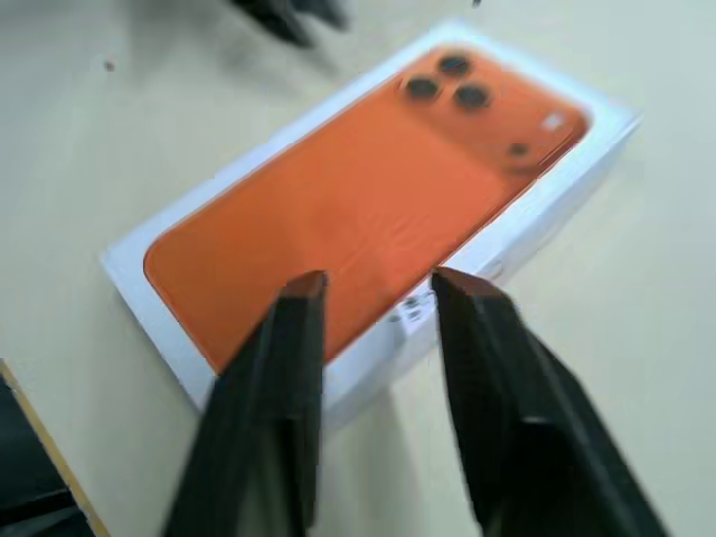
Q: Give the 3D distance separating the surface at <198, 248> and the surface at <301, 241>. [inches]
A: About 1.2 inches.
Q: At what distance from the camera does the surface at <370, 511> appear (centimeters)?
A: About 11.5 centimeters.
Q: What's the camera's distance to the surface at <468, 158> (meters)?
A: About 0.139 meters.
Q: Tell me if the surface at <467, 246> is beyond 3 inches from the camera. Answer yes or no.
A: Yes.
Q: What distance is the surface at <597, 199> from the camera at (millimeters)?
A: About 167 millimeters.
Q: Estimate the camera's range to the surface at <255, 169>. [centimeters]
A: About 14.4 centimeters.
